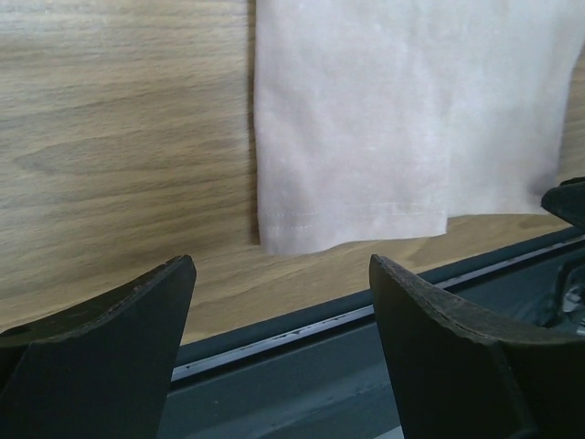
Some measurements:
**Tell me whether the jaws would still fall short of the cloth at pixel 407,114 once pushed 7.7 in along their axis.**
No

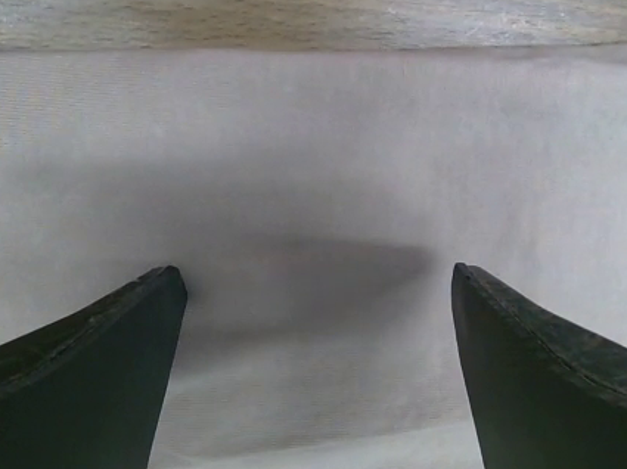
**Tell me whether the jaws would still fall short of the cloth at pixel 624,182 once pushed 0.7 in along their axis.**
Yes

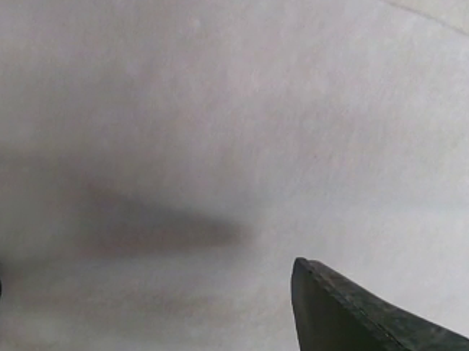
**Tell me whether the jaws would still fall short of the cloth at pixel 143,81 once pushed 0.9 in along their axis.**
Yes

